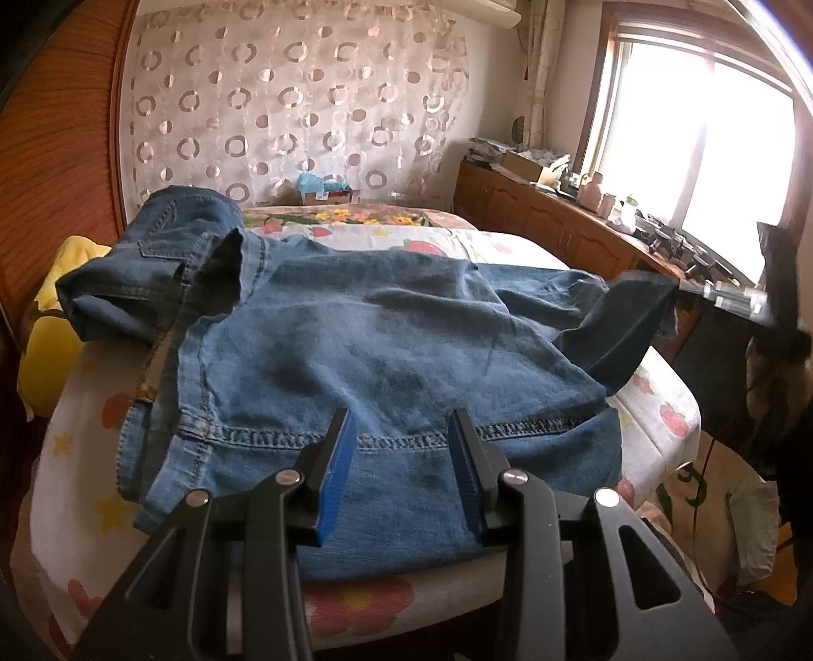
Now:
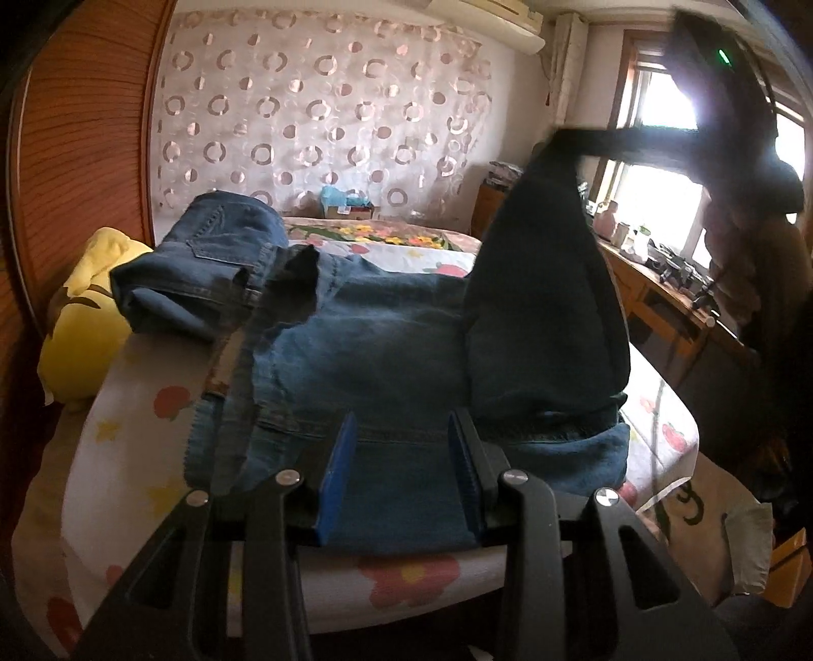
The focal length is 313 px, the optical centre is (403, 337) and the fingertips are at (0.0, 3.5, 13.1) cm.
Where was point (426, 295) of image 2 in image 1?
[383, 273]
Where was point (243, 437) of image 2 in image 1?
[167, 447]
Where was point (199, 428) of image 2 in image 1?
[129, 439]
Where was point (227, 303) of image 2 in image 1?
[166, 301]
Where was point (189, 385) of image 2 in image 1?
[131, 392]
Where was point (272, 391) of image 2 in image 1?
[199, 394]
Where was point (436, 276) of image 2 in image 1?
[396, 252]
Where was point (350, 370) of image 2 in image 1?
[289, 366]
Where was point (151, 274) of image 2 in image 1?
[93, 280]
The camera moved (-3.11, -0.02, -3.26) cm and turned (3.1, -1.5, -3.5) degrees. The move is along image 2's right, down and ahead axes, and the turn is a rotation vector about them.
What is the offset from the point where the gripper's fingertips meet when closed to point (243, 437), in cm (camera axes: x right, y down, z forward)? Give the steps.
In image 1: (167, 447)
Lens distortion: too large to triangulate
Estimated depth ≈ 14.7 cm
Right of the camera ≈ -8.7 cm
Down from the camera ≈ 5.4 cm
Offset = (right, down, depth) − fingertips = (-8.7, 5.4, 14.7) − (0.0, 3.5, 13.1) = (-8.7, 1.9, 1.6) cm
Between the fingers? no
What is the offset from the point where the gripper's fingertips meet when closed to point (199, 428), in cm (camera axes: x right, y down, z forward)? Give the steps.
In image 1: (129, 439)
Lens distortion: too large to triangulate
Estimated depth ≈ 14.6 cm
Right of the camera ≈ -11.7 cm
Down from the camera ≈ 5.2 cm
Offset = (right, down, depth) − fingertips = (-11.7, 5.2, 14.6) − (0.0, 3.5, 13.1) = (-11.7, 1.7, 1.5) cm
Between the fingers? no
